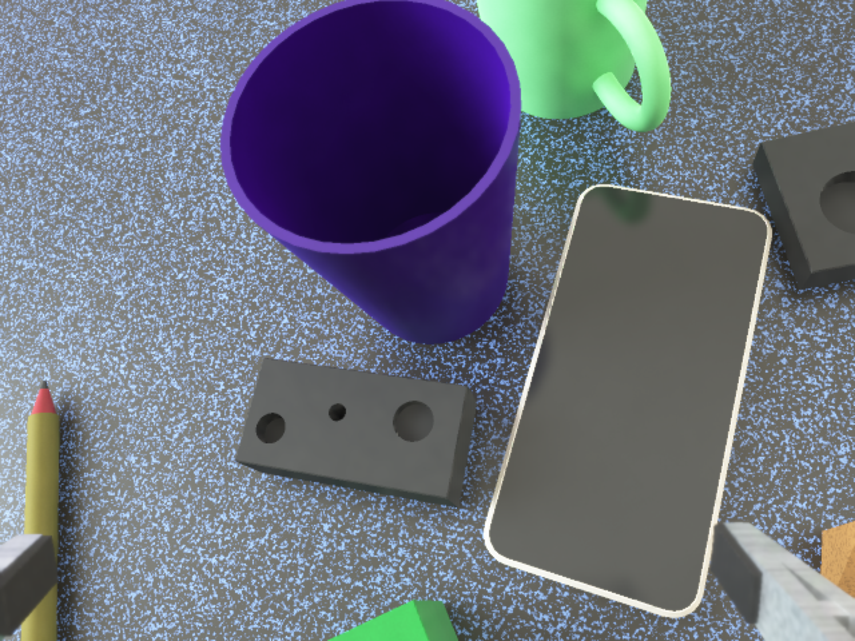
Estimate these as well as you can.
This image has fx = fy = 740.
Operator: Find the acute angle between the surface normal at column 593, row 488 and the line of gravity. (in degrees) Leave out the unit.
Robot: 0
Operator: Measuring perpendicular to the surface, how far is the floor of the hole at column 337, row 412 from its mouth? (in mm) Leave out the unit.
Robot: 13
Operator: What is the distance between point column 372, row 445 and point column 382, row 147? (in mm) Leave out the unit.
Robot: 113
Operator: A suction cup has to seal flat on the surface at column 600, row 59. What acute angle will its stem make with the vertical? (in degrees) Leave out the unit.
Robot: 88
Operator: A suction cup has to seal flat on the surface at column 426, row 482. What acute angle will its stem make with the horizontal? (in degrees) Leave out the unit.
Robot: 90
